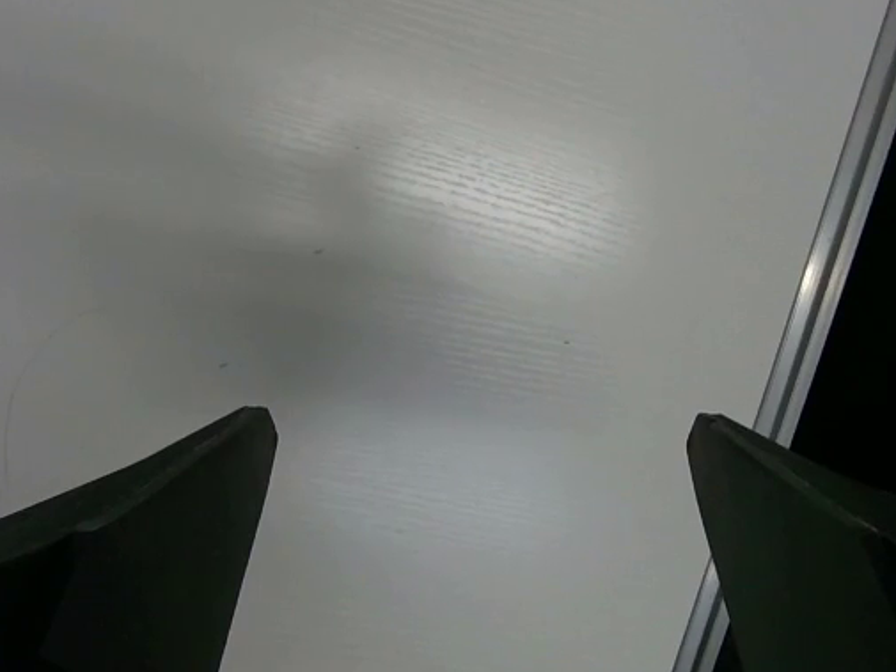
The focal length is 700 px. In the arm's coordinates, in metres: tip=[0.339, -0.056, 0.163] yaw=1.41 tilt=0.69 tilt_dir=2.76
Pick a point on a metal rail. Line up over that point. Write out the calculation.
Metal rail: at (840, 249)
Spot straight below the gripper: (408, 303)
Gap right in the picture ~ 0.222 m
Gap up in the picture ~ 0.022 m
Picture right, in the arm's axes = (cos(yaw), sin(yaw)) = (cos(1.41), sin(1.41)) = (0.160, 0.987)
Picture up, in the arm's axes = (-sin(yaw), cos(yaw)) = (-0.987, 0.160)
Move = gap right * picture right + gap up * picture up = 0.222 * (0.160, 0.987) + 0.022 * (-0.987, 0.160) = (0.014, 0.223) m
Target = tip + move = (0.339, -0.056) + (0.014, 0.223) = (0.353, 0.167) m
Distance to move = sqrt(0.014**2 + 0.223**2) = 0.223 m
Lined up to begin with (within 0.02 m)? 0.223 >= 0.02, so no
